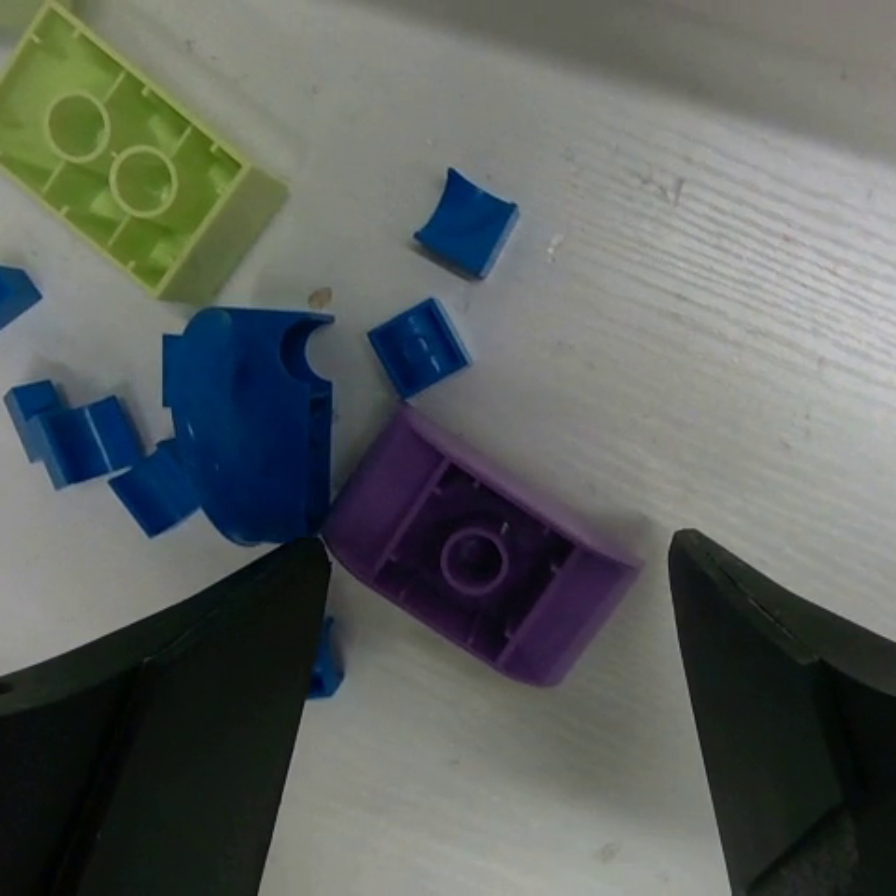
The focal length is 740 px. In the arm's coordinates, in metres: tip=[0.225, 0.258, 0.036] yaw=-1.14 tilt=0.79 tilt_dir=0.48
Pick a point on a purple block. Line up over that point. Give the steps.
Purple block: at (434, 527)
Where the gripper would land: (497, 549)
Gap right in the picture: about -0.012 m
Gap up in the picture: about 0.005 m
Picture right, in the arm's axes = (cos(yaw), sin(yaw)) = (cos(-1.14), sin(-1.14)) = (0.418, -0.909)
Picture up, in the arm's axes = (-sin(yaw), cos(yaw)) = (0.909, 0.418)
Move = gap right * picture right + gap up * picture up = -0.012 * (0.418, -0.909) + 0.005 * (0.909, 0.418) = (0.000, 0.013) m
Goal = tip + move = (0.225, 0.258) + (0.000, 0.013) = (0.225, 0.271) m
Length of the move = sqrt(0.000^2 + 0.013^2) = 0.013 m
Lined up before the move (within 0.02 m)? 0.013 < 0.02, so yes
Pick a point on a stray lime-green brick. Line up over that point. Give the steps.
Stray lime-green brick: at (159, 195)
Where the gripper would land: (497, 549)
Gap right in the picture: about -0.064 m
Gap up in the picture: about 0.070 m
Picture right, in the arm's axes = (cos(yaw), sin(yaw)) = (cos(-1.14), sin(-1.14)) = (0.418, -0.909)
Picture up, in the arm's axes = (-sin(yaw), cos(yaw)) = (0.909, 0.418)
Move = gap right * picture right + gap up * picture up = -0.064 * (0.418, -0.909) + 0.070 * (0.909, 0.418) = (0.037, 0.087) m
Goal = tip + move = (0.225, 0.258) + (0.037, 0.087) = (0.262, 0.345) m
Length of the move = sqrt(0.037^2 + 0.087^2) = 0.095 m
Lined up before the move (within 0.02 m)? 0.095 >= 0.02, so no
